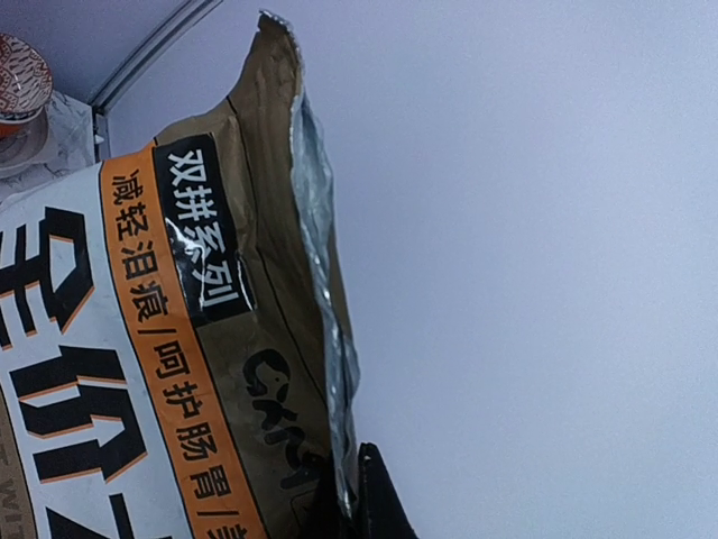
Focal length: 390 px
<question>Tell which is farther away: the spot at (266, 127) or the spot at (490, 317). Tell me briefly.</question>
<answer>The spot at (490, 317).</answer>
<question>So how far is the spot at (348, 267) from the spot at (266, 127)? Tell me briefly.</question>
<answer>Estimated: 9.1 inches.</answer>
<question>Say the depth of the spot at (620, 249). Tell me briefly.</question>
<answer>Depth: 9.8 inches.</answer>
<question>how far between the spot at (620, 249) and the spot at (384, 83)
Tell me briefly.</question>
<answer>About 10.0 inches, straight-line.</answer>
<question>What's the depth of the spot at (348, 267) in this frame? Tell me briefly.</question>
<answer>Roughly 12.9 inches.</answer>
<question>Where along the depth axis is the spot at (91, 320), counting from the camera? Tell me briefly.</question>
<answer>Around 3.7 inches.</answer>
